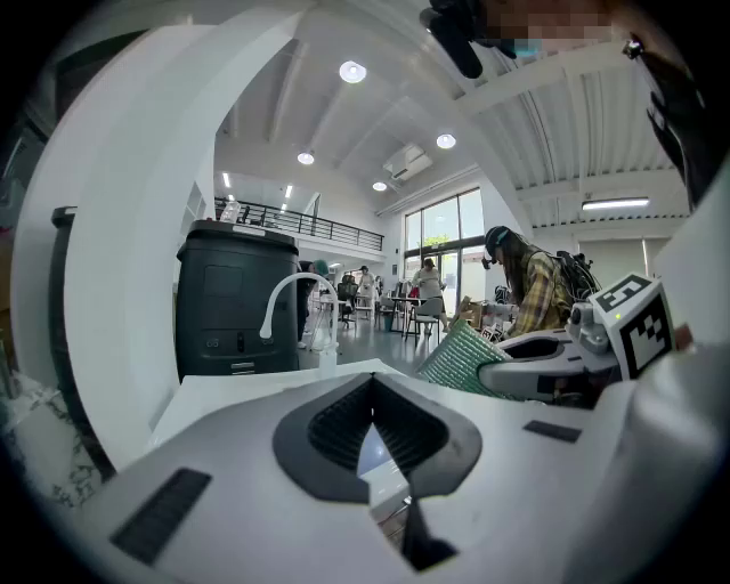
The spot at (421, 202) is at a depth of 5.82 meters.
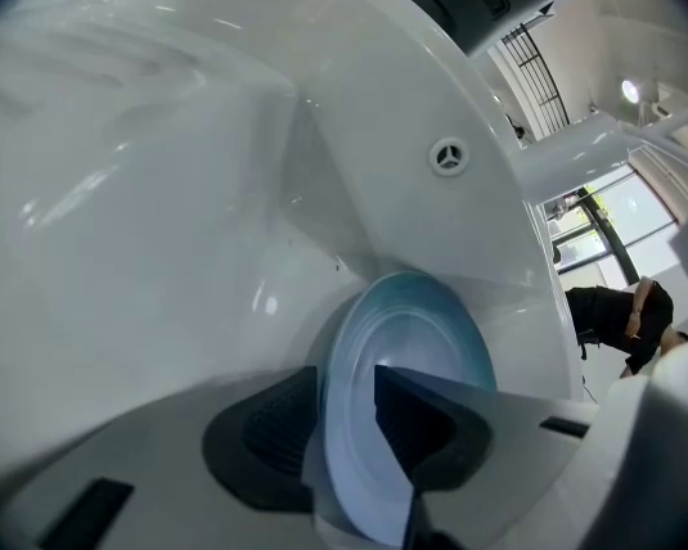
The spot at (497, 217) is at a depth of 0.13 meters.
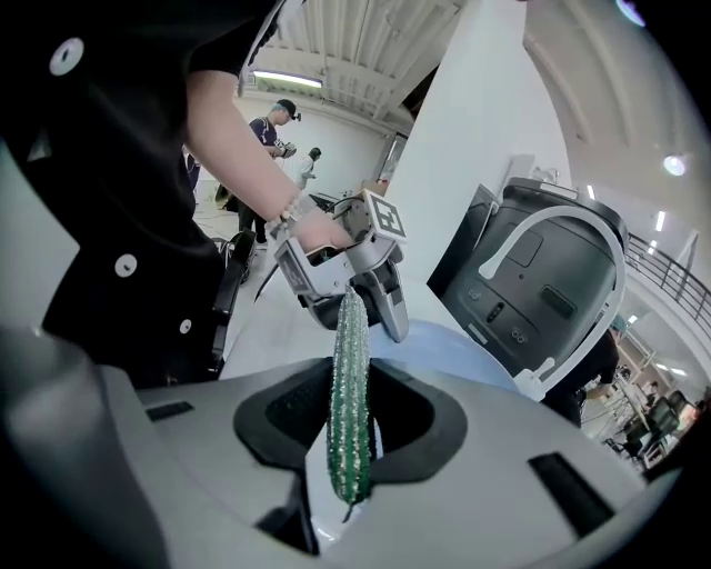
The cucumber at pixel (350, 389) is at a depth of 0.08 meters.
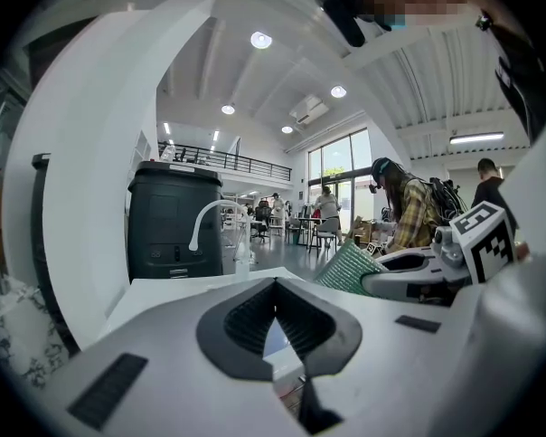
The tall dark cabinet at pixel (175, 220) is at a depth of 0.65 meters.
